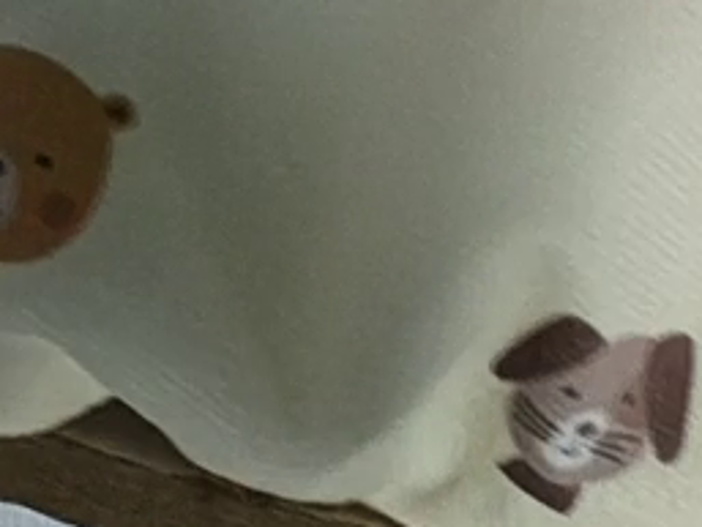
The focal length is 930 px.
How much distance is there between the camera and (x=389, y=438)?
113mm

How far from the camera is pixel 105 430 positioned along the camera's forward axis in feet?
0.420

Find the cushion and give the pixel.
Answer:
(471,1)

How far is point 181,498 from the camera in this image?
0.424ft

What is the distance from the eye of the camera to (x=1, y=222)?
0.115 meters

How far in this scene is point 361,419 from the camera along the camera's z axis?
0.370ft

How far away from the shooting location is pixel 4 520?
0.890 ft
